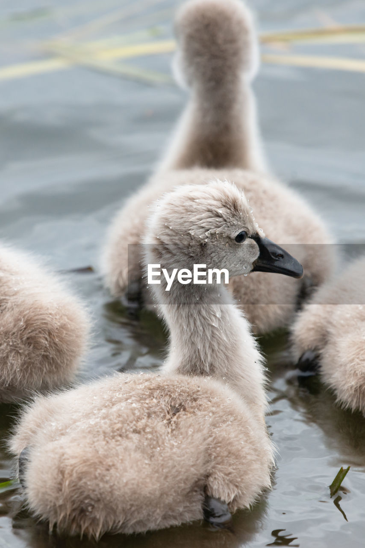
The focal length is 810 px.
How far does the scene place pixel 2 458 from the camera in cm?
324

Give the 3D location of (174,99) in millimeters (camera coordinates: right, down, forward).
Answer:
(-72, -1504, 6957)

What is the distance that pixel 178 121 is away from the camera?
6.58 metres

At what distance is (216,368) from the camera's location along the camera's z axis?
3168 mm

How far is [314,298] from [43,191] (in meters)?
2.52

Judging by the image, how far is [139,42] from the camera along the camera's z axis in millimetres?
7660

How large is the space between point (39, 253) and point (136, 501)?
2700 millimetres

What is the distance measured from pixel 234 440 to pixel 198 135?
252cm

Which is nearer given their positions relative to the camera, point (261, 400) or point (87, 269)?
point (261, 400)

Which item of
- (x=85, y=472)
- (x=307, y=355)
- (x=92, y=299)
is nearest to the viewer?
(x=85, y=472)

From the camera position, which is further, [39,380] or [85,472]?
[39,380]

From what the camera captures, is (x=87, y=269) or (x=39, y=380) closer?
(x=39, y=380)

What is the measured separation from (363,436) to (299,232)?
1177mm

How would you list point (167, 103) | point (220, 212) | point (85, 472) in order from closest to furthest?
point (85, 472)
point (220, 212)
point (167, 103)

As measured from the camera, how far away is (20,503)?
295 centimetres

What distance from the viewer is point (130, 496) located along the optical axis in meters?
2.50

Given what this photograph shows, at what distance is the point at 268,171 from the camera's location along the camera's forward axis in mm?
5059

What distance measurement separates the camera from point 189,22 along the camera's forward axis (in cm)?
484

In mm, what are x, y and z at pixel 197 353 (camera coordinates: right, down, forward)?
(58, 311, 3172)

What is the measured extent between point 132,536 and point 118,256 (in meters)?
1.77

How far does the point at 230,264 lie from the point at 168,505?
100 cm

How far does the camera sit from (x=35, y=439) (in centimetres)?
279

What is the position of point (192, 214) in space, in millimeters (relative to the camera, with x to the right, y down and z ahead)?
(39, -222, 3029)
